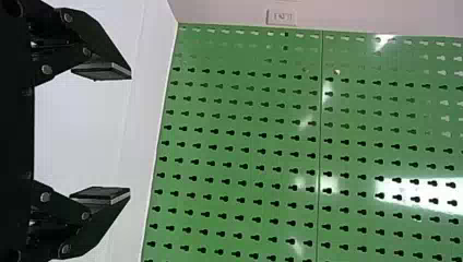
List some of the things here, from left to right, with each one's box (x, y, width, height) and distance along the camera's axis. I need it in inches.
- green metal pegboard: [143, 24, 320, 238]; 28.0 in
- white label sign: [266, 9, 31, 17]; 37.2 in

